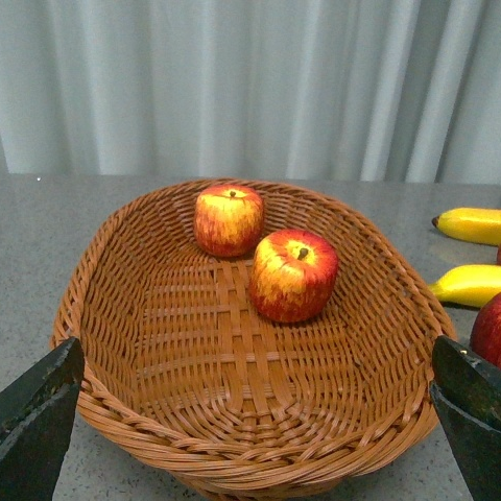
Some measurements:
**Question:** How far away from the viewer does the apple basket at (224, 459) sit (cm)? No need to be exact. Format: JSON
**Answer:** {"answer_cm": 16}

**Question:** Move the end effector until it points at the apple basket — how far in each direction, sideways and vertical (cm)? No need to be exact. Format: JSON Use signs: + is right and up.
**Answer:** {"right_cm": 0, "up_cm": -8}

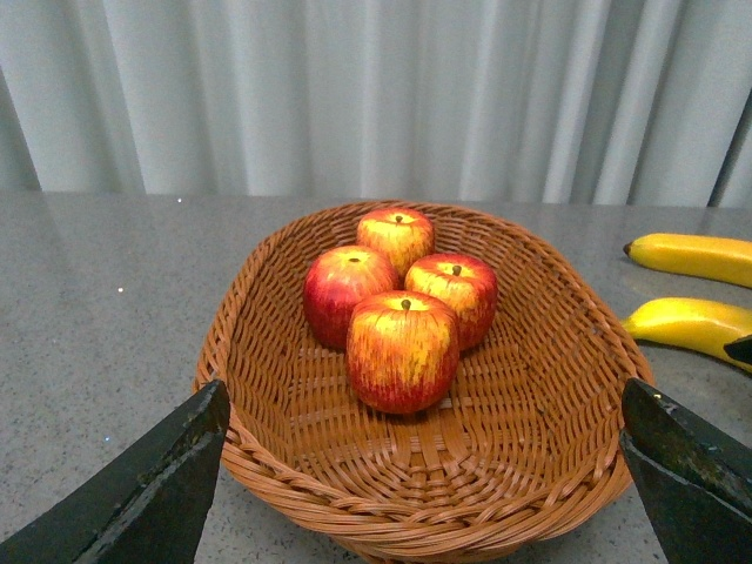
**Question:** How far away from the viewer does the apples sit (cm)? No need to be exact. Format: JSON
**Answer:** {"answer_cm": 25}

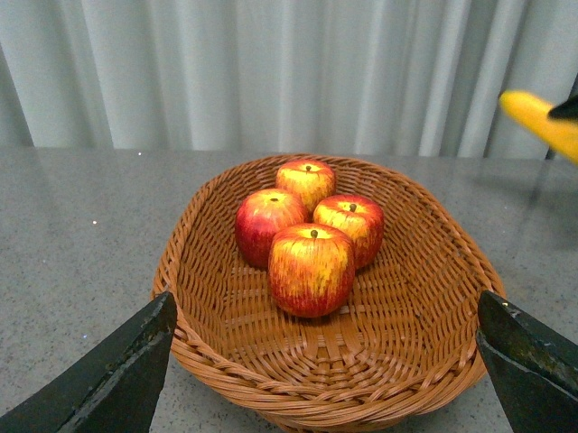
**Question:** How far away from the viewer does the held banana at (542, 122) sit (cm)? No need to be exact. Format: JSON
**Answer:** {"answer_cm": 39}

